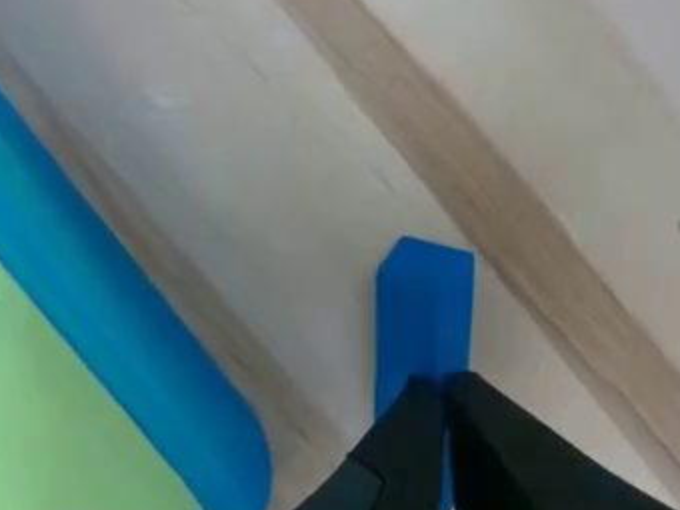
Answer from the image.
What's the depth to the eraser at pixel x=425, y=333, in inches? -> about 4 in
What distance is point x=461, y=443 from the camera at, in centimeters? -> about 9 cm
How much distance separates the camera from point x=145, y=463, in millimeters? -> about 105 mm
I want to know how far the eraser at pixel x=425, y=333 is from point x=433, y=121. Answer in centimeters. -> about 4 cm
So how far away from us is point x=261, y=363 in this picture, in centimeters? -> about 13 cm
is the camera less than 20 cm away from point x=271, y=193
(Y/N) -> Y
